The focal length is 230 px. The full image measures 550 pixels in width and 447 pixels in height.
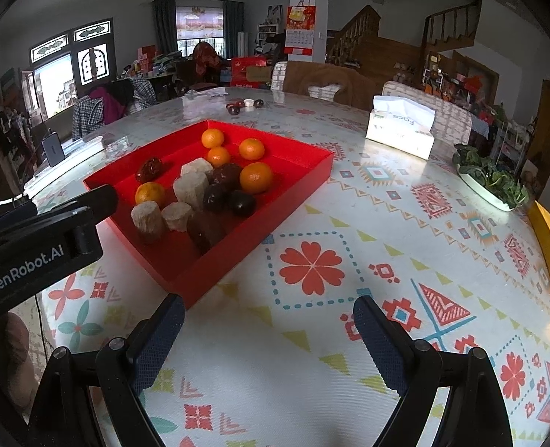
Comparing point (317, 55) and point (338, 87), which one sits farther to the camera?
point (317, 55)

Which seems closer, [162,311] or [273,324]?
[162,311]

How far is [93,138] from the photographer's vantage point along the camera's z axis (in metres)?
0.472

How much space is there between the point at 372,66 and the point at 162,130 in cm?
385.4

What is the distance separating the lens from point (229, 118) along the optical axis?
0.480 metres

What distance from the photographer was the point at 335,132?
431mm

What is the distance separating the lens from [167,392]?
10.1cm

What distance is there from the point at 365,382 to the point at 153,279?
17.6 cm

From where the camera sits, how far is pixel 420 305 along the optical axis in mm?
154

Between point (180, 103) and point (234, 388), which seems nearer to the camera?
point (234, 388)

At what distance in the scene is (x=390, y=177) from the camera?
30.6cm

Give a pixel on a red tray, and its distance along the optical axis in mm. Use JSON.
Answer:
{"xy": [309, 179], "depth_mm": 233}

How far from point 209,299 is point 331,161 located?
0.211m

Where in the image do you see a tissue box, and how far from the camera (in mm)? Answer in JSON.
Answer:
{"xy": [402, 127], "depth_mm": 363}

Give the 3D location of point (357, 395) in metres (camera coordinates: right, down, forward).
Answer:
(0.053, 0.106, 0.106)

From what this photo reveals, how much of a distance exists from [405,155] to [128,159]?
47.6 cm

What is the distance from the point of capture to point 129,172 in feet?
0.905

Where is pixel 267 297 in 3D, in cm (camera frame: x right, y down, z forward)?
(-0.5, 5.4, 16.1)

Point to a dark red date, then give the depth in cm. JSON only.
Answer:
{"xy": [148, 169], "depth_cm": 25.8}

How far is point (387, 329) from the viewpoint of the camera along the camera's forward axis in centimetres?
7.6
